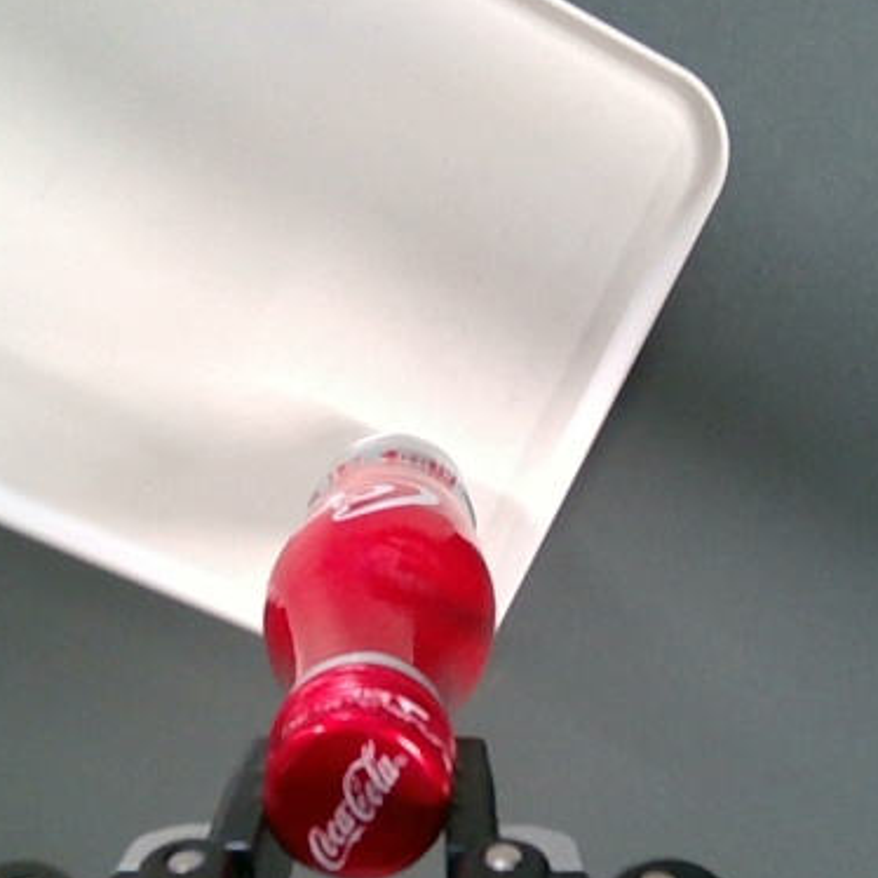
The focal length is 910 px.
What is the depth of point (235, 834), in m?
0.122
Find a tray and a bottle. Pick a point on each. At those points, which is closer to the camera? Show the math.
Tray: pixel (76, 219), depth ≈ 33.2 cm
Bottle: pixel (383, 592), depth ≈ 16.5 cm
Depths: 16.5 < 33.2
Closer to the camera: bottle
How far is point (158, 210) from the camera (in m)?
0.334
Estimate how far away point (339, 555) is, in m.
0.170
